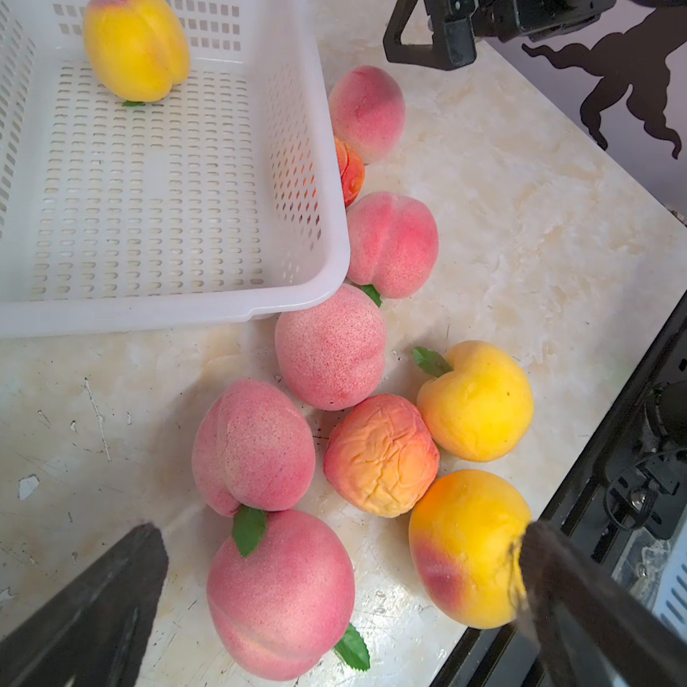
Measured from the fingertips, the green leaf at (x=248, y=533) is 123mm away.
The lateral correction needed for the wrinkled orange peach at (x=381, y=459) is to the right.
Relative to my fingers, the fuzzy pink round peach at (x=255, y=445) is on my left.
The white basket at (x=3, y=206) sits 339mm from the gripper's fingertips.
